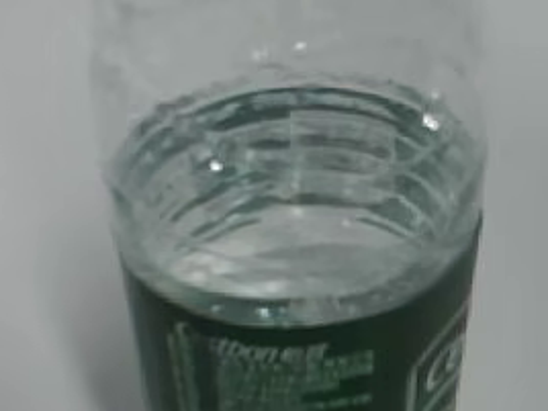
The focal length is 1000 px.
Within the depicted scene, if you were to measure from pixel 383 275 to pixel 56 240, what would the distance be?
0.154 meters

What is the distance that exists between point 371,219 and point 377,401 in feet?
0.102

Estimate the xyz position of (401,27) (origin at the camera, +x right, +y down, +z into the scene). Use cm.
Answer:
(4.5, -6.3, 35.8)

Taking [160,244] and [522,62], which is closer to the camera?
[160,244]

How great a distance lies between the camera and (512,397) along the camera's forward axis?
0.223 m

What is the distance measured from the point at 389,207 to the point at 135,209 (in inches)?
1.46

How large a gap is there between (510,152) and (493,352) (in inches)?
3.22

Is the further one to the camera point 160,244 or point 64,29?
point 64,29

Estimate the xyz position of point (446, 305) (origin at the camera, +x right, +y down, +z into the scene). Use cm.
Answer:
(2.6, 1.5, 15.0)

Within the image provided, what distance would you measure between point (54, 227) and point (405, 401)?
0.149 m

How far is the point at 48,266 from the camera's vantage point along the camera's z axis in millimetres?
266

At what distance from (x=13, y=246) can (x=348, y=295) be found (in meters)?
0.157

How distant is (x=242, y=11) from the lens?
37.3cm

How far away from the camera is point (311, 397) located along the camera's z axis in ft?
0.485

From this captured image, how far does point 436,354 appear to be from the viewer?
6.14 inches

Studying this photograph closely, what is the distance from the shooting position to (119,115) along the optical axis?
0.322 metres

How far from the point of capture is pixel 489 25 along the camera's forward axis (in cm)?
35.6

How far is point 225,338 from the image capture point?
0.466 feet

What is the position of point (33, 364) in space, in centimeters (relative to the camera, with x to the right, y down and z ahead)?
(-5.7, 3.8, 23.9)

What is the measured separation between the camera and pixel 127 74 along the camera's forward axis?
0.342 meters
